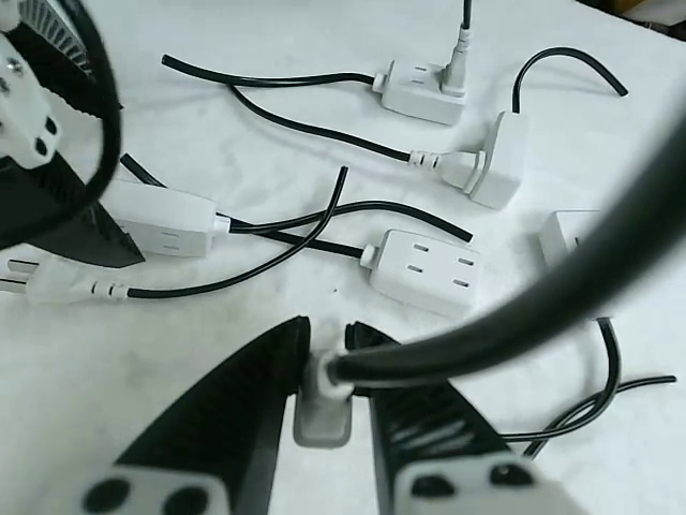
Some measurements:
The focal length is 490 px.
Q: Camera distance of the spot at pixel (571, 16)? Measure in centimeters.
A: about 36.6 centimeters
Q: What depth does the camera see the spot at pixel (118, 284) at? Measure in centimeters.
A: about 22.6 centimeters
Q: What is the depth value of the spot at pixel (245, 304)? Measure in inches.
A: about 9.1 inches
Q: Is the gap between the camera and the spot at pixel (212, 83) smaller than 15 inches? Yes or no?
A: yes
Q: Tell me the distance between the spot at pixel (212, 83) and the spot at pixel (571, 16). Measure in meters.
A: about 0.270 meters
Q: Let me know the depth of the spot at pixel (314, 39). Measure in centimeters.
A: about 32.9 centimeters
